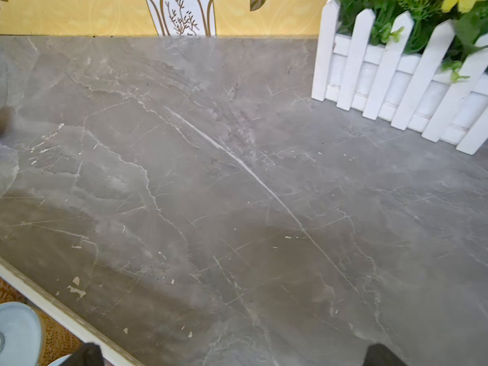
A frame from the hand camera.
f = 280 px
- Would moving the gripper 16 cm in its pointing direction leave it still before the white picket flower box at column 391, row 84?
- yes
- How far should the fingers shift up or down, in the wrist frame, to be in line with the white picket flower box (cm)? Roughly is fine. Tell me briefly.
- Jog 5 cm up.
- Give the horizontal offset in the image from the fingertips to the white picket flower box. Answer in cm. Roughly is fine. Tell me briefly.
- Roughly 19 cm right for the white picket flower box.
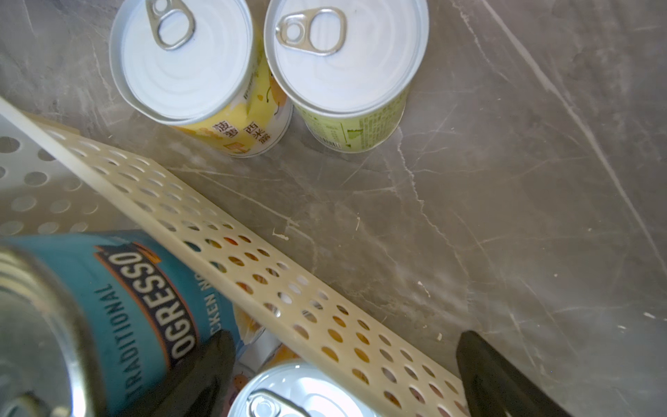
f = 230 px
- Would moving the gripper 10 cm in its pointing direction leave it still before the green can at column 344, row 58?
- no
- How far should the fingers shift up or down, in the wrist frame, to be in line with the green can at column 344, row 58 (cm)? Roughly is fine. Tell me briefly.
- Jog 10 cm up.
